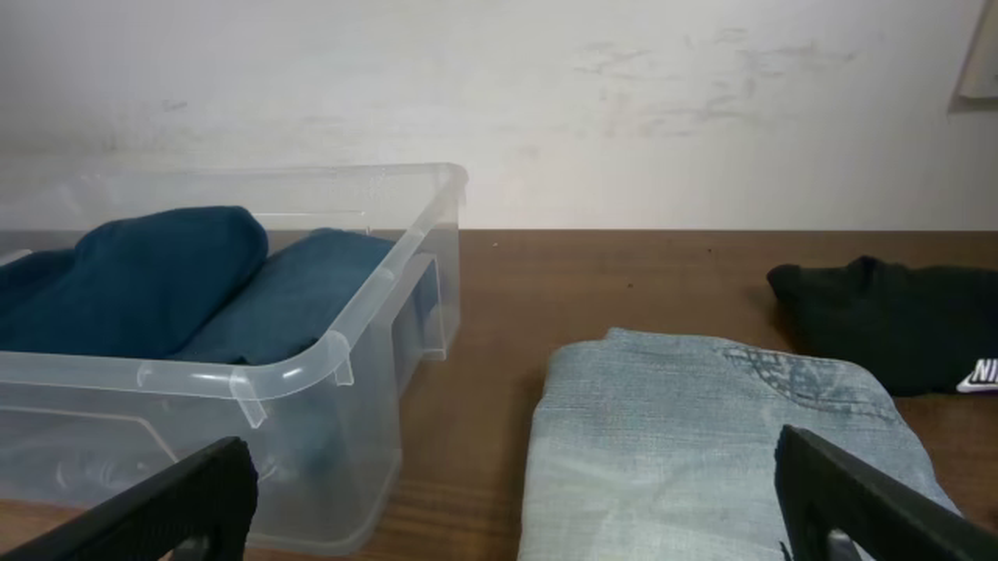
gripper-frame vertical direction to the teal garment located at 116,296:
down
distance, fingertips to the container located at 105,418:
8.8 inches
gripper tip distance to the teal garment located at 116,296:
14.2 inches
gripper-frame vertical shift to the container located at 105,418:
down: 3.2 inches
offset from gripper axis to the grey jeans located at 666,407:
right: 3.6 inches, down: 4.2 inches
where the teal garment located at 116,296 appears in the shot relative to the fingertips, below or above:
above
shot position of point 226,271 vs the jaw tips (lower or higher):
higher
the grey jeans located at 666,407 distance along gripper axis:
5.8 inches
